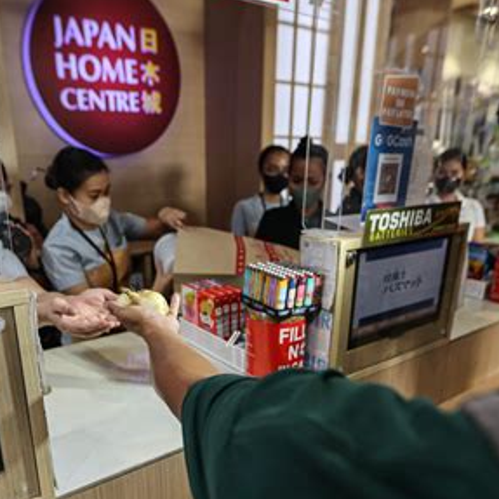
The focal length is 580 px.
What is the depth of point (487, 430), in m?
0.48
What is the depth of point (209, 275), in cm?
147.6
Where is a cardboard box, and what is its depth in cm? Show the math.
Position in the image: (221, 256)
Endpoints: (176, 256), (298, 252)
Size in pixels = √((298 − 176)² + (256 − 252)²) = 122 px
Actual size ≈ 31.2 cm
Distance = focal length × actual size / size in pixels = 580 × 31.2 / 122 = 148.3 cm
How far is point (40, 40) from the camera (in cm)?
221.3
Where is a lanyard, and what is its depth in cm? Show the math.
Position in the image: (103, 254)
Endpoints: (73, 225), (117, 292)
Size in pixels = √((117 − 73)² + (292 − 225)²) = 80 px
Actual size ≈ 26.4 cm
Distance = focal length × actual size / size in pixels = 580 × 26.4 / 80 = 191.4 cm
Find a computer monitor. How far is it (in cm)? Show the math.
Position in the image: (397, 289)
Endpoints: (348, 348), (445, 237)
Size in pixels = √((445 − 348)² + (348 − 237)²) = 147 px
Actual size ≈ 36.0 cm
Distance = focal length × actual size / size in pixels = 580 × 36.0 / 147 = 142.0 cm
